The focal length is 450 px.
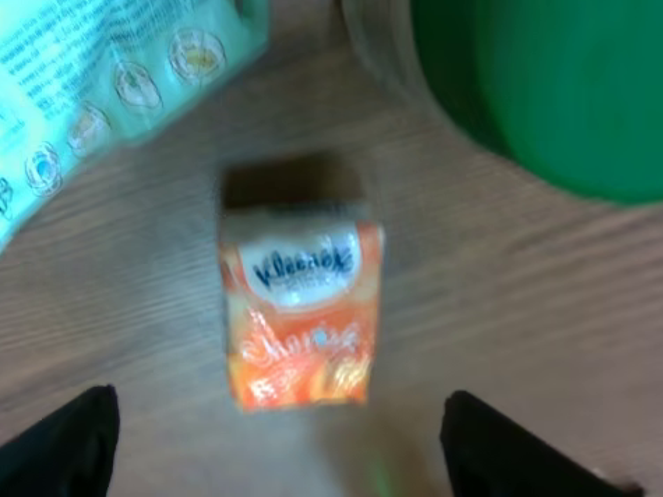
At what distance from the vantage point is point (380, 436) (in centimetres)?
23.0

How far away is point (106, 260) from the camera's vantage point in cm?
15.4

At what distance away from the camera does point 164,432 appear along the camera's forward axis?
0.666 feet

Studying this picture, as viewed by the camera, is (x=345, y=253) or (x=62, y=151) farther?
(x=345, y=253)

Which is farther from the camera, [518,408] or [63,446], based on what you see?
[518,408]

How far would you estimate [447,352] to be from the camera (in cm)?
20.7

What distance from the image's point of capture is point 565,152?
6.9 centimetres

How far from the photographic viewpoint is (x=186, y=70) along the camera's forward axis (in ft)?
0.33

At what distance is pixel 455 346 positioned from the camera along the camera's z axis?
20.6 centimetres

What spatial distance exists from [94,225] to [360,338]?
9.8 centimetres

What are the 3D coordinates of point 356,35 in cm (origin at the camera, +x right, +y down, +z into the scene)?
(0.7, -6.0, 12.7)

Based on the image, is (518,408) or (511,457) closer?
(511,457)

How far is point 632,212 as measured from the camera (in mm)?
186

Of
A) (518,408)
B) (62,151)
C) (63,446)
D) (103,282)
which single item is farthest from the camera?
(518,408)

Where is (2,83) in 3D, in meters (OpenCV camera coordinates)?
(-0.080, -0.040, 0.101)

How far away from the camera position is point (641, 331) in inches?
8.71

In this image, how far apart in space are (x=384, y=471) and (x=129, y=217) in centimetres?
18.9

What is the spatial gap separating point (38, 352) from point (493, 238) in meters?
0.18

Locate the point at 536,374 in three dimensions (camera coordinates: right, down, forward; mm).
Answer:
(96, 60, 225)

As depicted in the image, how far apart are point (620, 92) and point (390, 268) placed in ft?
0.39

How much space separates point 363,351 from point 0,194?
12.0 cm

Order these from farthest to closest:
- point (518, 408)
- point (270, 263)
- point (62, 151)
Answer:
point (518, 408) → point (270, 263) → point (62, 151)

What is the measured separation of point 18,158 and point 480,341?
18.7 centimetres
